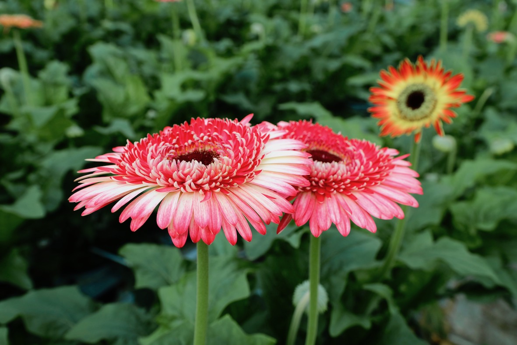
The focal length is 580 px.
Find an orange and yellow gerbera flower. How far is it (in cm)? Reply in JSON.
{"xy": [416, 97], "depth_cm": 49.3}
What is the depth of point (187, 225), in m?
0.289
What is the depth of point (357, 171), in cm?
33.9
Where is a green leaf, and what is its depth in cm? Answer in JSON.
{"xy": [446, 255], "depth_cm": 56.0}
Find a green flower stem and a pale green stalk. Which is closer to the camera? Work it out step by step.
Green flower stem: pixel (400, 222), depth: about 49.3 cm
Pale green stalk: pixel (313, 290), depth: about 37.2 cm
Comparison: 37.2 < 49.3
Answer: pale green stalk
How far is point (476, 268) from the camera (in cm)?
54.1
